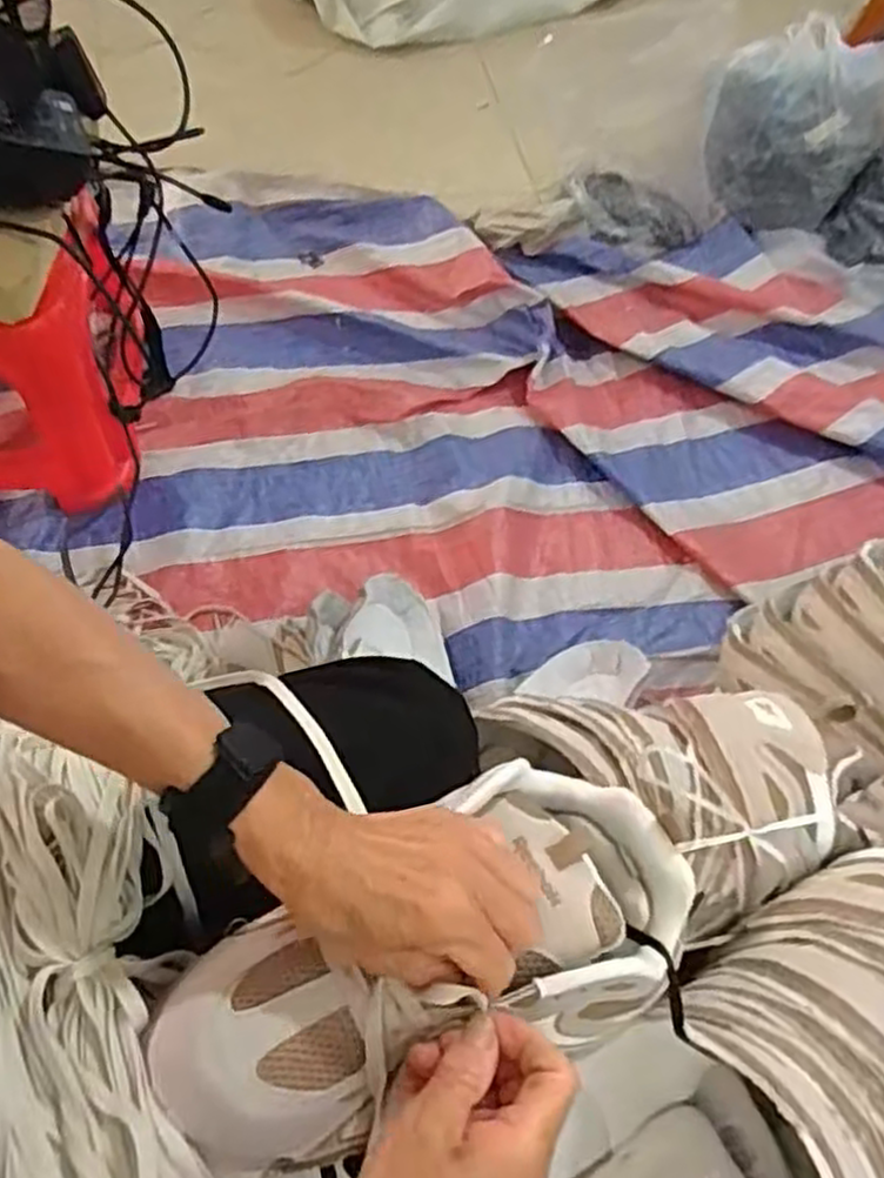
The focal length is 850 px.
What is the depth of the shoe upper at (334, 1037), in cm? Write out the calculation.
Endpoints: (183, 1139), (663, 831)
True size: about 26.3 cm
Size in the image = sqrt((663 - 183)^2 + (1139 - 831)^2) = 570 px
Depth = focal length * true size / size in the image = 850 * 26.3 / 570 = 39.2 cm
